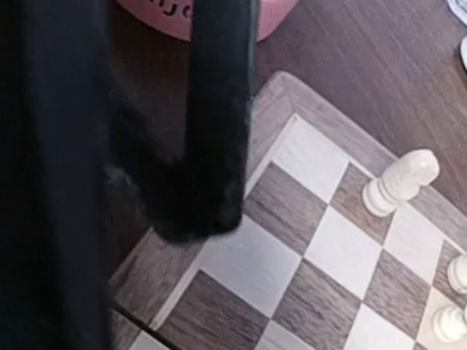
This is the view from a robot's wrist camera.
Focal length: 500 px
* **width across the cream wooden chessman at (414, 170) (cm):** 1.7
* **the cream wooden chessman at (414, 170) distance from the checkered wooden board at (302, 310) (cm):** 7.2
